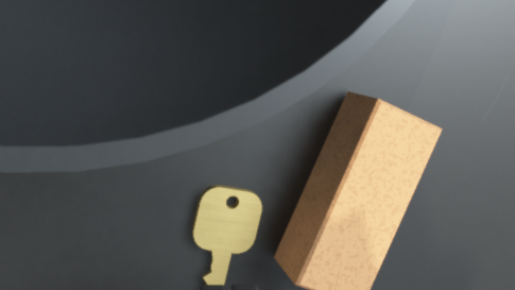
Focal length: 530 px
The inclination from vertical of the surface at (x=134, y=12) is 37 deg.
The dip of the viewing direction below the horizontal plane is 69 deg.
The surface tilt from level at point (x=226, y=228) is 0 deg.
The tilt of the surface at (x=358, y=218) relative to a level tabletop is 0 deg.
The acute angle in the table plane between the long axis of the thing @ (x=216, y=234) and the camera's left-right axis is 76 deg.
